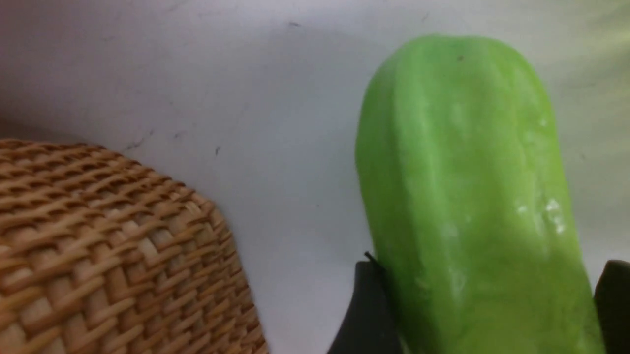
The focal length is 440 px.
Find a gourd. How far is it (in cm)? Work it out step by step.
Location: (464, 192)
Endpoints: (369, 225), (566, 184)
Size in the image = √((566 − 369)² + (225 − 184)²) = 201 px
Actual size ≈ 4.8 cm
Distance from the camera = focal length × actual size ÷ size in the image = 440 × 4.8 ÷ 201 = 10.5 cm
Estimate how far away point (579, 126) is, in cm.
13.2
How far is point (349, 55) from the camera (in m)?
0.15
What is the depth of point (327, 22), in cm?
15.4
